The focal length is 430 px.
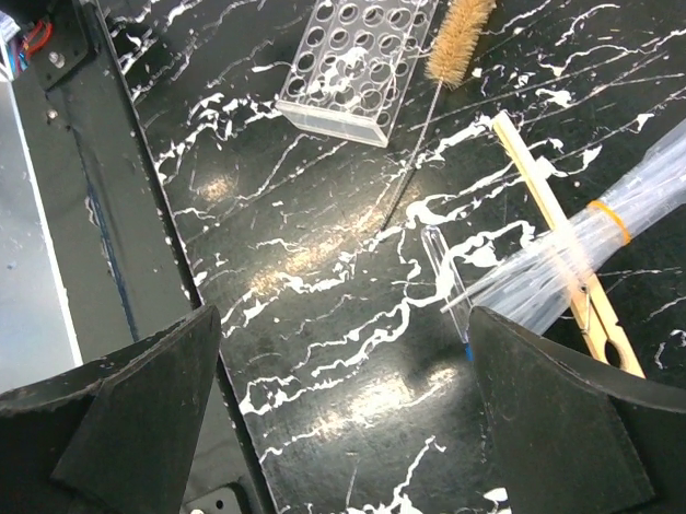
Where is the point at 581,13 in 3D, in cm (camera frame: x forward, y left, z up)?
(26.5, -14.9, 15.3)

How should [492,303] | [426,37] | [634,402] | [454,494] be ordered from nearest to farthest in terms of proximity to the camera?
[634,402] → [492,303] → [454,494] → [426,37]

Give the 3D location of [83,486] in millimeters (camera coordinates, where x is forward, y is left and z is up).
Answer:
(73, 44, -39)

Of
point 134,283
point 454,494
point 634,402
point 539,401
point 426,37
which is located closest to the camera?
point 634,402

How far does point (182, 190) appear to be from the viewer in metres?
0.357

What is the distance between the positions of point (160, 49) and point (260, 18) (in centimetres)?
10.6

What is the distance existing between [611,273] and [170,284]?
1.012 ft

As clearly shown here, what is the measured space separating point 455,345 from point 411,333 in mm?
28

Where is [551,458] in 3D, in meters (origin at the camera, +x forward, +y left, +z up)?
(0.087, -0.043, -0.042)

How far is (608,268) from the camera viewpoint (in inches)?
9.37

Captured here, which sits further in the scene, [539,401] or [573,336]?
[573,336]

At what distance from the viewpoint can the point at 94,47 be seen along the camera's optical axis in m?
0.420

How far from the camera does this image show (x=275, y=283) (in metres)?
0.312

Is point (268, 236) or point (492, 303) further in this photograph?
point (268, 236)

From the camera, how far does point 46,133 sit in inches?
16.81

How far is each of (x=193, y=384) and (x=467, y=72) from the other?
10.27 inches

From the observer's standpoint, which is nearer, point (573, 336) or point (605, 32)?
point (573, 336)

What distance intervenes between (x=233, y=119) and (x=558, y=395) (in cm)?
32.7

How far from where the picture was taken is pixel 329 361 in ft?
0.947

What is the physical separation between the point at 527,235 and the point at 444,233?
0.163 ft

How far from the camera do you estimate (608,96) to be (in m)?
0.252

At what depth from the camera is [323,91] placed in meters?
0.322

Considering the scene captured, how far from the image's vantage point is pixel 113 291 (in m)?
0.363
